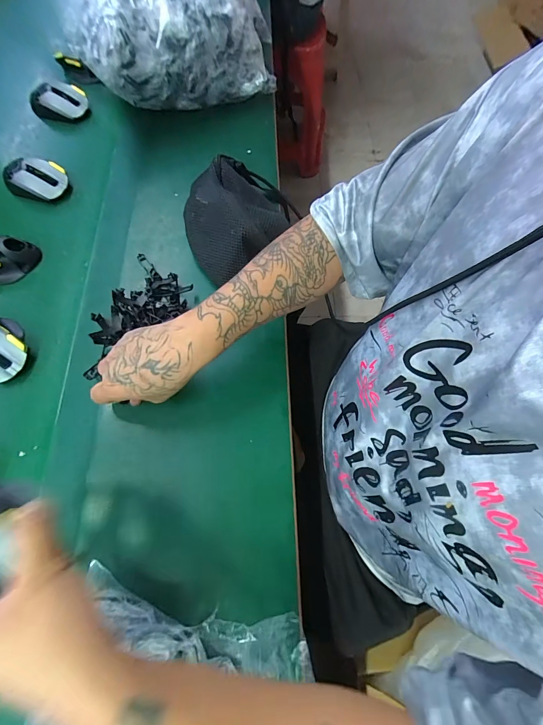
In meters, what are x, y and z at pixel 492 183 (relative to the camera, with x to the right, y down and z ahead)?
(0.148, -0.120, 0.219)

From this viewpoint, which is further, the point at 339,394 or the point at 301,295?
the point at 339,394

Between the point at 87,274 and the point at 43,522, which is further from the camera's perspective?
the point at 87,274

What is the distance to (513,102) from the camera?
20.6 cm

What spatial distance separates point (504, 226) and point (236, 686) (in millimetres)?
353

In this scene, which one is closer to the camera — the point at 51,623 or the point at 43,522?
the point at 51,623

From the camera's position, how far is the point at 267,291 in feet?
1.180

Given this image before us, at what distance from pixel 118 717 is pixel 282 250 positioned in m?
0.378

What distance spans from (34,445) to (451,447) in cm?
46.0

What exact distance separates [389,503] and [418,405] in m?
0.104

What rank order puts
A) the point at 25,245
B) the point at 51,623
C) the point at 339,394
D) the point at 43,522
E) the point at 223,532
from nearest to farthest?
the point at 51,623
the point at 43,522
the point at 223,532
the point at 339,394
the point at 25,245

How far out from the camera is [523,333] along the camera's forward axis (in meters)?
0.199

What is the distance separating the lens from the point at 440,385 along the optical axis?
0.257m

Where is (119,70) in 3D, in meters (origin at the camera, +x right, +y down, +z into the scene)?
(-0.231, -0.444, 0.495)

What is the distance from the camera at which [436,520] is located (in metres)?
0.243

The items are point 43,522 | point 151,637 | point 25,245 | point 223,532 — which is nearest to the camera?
point 43,522

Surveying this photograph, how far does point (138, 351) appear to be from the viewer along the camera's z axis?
34.4 centimetres

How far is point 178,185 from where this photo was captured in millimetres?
557

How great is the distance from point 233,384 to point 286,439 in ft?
0.349

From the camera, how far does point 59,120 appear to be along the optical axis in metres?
0.600

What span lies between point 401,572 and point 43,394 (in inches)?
18.93

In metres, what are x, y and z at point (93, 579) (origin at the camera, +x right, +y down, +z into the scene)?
(-0.183, 0.222, 0.334)

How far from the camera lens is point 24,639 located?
190 millimetres
